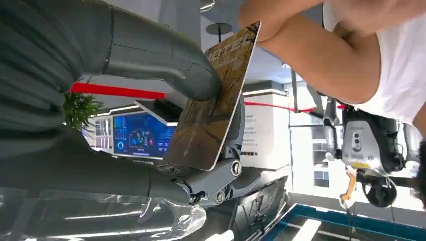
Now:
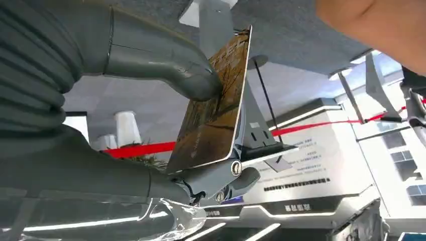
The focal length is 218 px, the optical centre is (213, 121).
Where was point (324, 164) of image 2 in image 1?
[257, 140]
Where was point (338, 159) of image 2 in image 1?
[269, 139]
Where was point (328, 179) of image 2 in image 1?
[256, 154]
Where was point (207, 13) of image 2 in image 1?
out of view
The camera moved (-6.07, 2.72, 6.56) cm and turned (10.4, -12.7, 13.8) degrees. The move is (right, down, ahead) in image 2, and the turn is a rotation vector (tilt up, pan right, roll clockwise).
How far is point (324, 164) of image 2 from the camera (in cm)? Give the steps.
Same point in image 1: (257, 140)
Lens distortion: small
Without the rotation = (257, 140) rotated by (-10.4, 12.7, -13.8) degrees = (321, 165)
Disparity in x = 321 - 324 = -3 px, too small to triangulate
Depth by eye ≈ 484.3 cm
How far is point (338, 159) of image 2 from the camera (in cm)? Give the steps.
Same point in image 1: (269, 139)
Lens distortion: small
Without the rotation = (269, 139) rotated by (-10.4, 12.7, -13.8) degrees = (335, 161)
Disparity in x = 335 - 338 = -3 px, too small to triangulate
Depth by eye ≈ 464.9 cm
